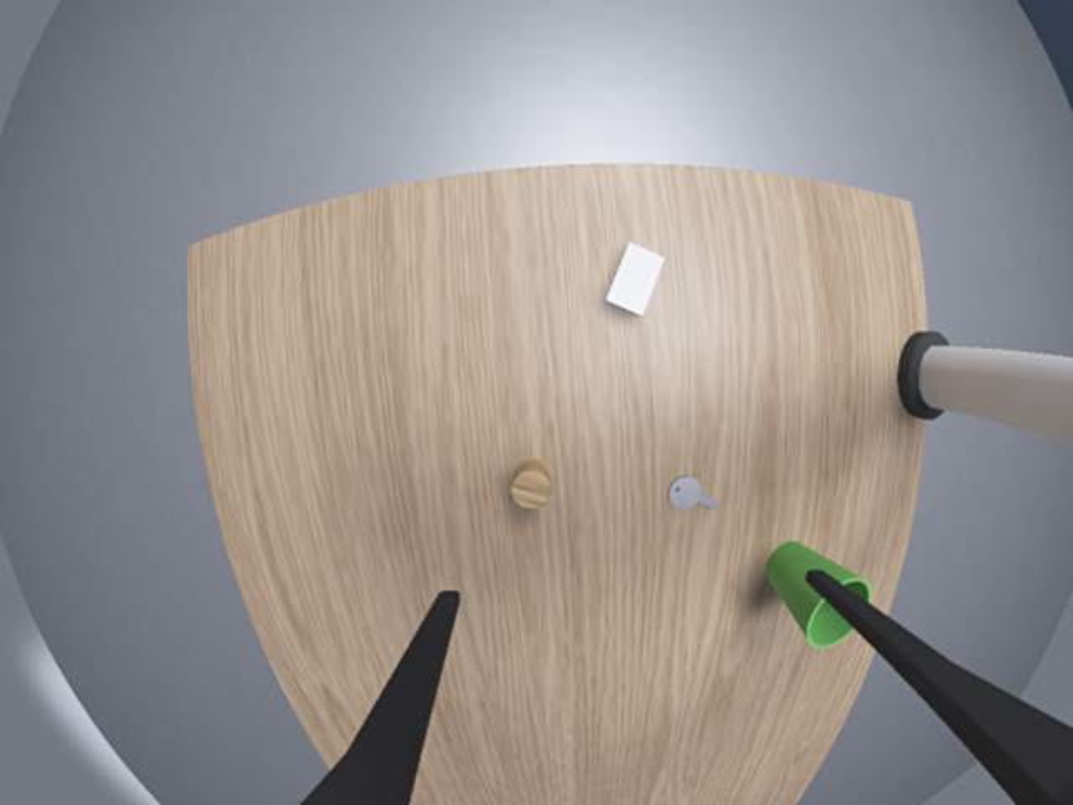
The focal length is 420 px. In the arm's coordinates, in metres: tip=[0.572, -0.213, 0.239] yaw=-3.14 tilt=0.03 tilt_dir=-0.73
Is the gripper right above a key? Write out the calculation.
Key: pixel (688, 493)
Where the gripper would land: (584, 441)
Error right in the image ≈ 0.086 m
Error up in the image ≈ -0.041 m
Image right, in the arm's axes = (cos(yaw), sin(yaw)) = (cos(-3.14), sin(-3.14)) = (-1.000, -0.002)
Image up, in the arm's axes = (-sin(yaw), cos(yaw)) = (0.002, -1.000)
Move = error right × image right + error up × image up = 0.086 × (-1.000, -0.002) + (-0.041) × (0.002, -1.000) = (-0.086, 0.041) m
Target = tip + move = (0.572, -0.213) + (-0.086, 0.041) = (0.486, -0.172) m
Length of the move = √((-0.086)² + 0.041²) = 0.095 m
Lined up (within 0.02 m)? 0.095 ≥ 0.02, so no
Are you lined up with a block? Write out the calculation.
Block: pixel (634, 280)
Where the gripper would land: (584, 441)
Error right in the image ≈ 0.031 m
Error up in the image ≈ 0.119 m
Image right, in the arm's axes = (cos(yaw), sin(yaw)) = (cos(-3.14), sin(-3.14)) = (-1.000, -0.002)
Image up, in the arm's axes = (-sin(yaw), cos(yaw)) = (0.002, -1.000)
Move = error right × image right + error up × image up = 0.031 × (-1.000, -0.002) + 0.119 × (0.002, -1.000) = (-0.031, -0.119) m
Target = tip + move = (0.572, -0.213) + (-0.031, -0.119) = (0.541, -0.332) m
Length of the move = √((-0.031)² + (-0.119)²) = 0.123 m
Lined up (within 0.02 m)? 0.123 ≥ 0.02, so no
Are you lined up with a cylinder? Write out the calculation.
Cylinder: pixel (530, 483)
Where the gripper would land: (584, 441)
Error right in the image ≈ -0.039 m
Error up in the image ≈ -0.022 m
Image right, in the arm's axes = (cos(yaw), sin(yaw)) = (cos(-3.14), sin(-3.14)) = (-1.000, -0.002)
Image up, in the arm's axes = (-sin(yaw), cos(yaw)) = (0.002, -1.000)
Move = error right × image right + error up × image up = -0.039 × (-1.000, -0.002) + (-0.022) × (0.002, -1.000) = (0.039, 0.022) m
Target = tip + move = (0.572, -0.213) + (0.039, 0.022) = (0.611, -0.191) m
Length of the move = √(0.039² + 0.022²) = 0.045 m
Lined up (within 0.02 m)? 0.045 ≥ 0.02, so no
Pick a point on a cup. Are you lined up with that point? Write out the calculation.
Cup: pixel (803, 601)
Where the gripper would land: (584, 441)
Error right in the image ≈ 0.172 m
Error up in the image ≈ -0.109 m
Image right, in the arm's axes = (cos(yaw), sin(yaw)) = (cos(-3.14), sin(-3.14)) = (-1.000, -0.002)
Image up, in the arm's axes = (-sin(yaw), cos(yaw)) = (0.002, -1.000)
Move = error right × image right + error up × image up = 0.172 × (-1.000, -0.002) + (-0.109) × (0.002, -1.000) = (-0.172, 0.109) m
Target = tip + move = (0.572, -0.213) + (-0.172, 0.109) = (0.400, -0.104) m
Length of the move = √((-0.172)² + 0.109²) = 0.204 m
Lined up (within 0.02 m)? 0.204 ≥ 0.02, so no
